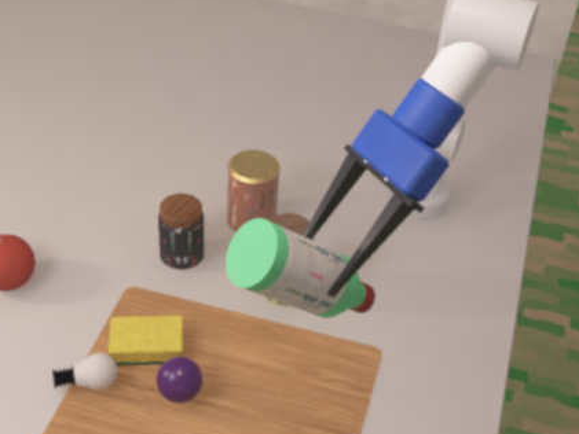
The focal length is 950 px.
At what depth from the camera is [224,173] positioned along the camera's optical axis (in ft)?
4.926

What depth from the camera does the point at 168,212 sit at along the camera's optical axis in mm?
1285

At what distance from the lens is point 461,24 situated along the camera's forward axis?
81.6 cm

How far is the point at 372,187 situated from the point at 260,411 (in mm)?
466

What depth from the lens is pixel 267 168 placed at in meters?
1.346

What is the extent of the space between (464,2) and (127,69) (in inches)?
38.79

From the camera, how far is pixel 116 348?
3.918 feet

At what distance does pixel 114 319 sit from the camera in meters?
1.229

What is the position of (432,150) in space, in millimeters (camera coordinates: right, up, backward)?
(124, 58, -823)

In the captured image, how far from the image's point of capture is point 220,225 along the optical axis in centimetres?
141.3

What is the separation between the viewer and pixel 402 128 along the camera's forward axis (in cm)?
85.4

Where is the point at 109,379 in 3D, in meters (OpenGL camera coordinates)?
(-0.219, -0.198, -1.159)

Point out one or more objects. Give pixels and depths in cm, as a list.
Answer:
- bottle [293, 271]: 83.3 cm
- ball [179, 379]: 113.6 cm
- jar [182, 231]: 128.6 cm
- can [252, 187]: 133.1 cm
